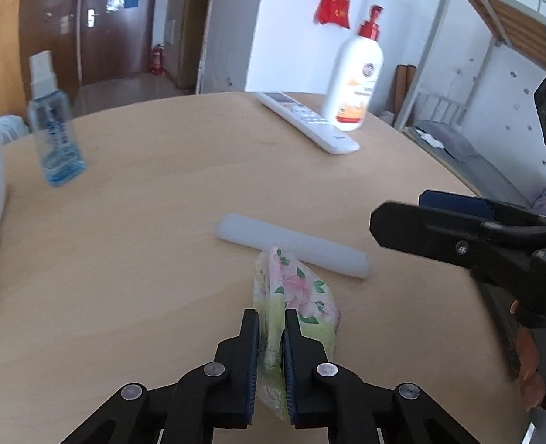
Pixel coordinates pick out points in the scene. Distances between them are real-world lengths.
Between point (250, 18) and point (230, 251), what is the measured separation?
5.143ft

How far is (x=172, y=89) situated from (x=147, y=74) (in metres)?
0.959

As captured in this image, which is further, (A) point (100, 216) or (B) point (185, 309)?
(A) point (100, 216)

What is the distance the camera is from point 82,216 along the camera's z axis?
17.4 centimetres

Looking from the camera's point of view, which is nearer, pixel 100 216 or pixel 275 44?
pixel 100 216

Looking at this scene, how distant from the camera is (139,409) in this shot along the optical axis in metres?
0.054

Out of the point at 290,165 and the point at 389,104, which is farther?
the point at 389,104

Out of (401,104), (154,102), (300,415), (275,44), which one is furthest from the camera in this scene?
(401,104)

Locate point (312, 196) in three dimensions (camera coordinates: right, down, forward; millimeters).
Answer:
(36, -23, 238)

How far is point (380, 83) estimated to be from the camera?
6.322 feet

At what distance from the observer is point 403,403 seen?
57 mm

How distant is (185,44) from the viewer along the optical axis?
2.217 m

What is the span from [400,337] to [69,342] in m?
0.203

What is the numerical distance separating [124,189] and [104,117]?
192 mm

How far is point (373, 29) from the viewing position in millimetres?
271

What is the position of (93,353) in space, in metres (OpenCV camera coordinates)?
(-0.097, 0.068, 0.107)

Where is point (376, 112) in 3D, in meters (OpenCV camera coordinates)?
(0.927, -1.002, 2.160)

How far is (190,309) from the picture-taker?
0.463 ft

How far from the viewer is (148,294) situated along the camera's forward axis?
0.466 feet

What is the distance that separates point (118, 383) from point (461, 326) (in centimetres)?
23.8

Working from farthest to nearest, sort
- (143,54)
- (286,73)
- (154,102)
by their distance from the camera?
(143,54), (286,73), (154,102)

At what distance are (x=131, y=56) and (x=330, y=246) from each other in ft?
13.046

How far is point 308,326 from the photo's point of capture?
0.407 feet
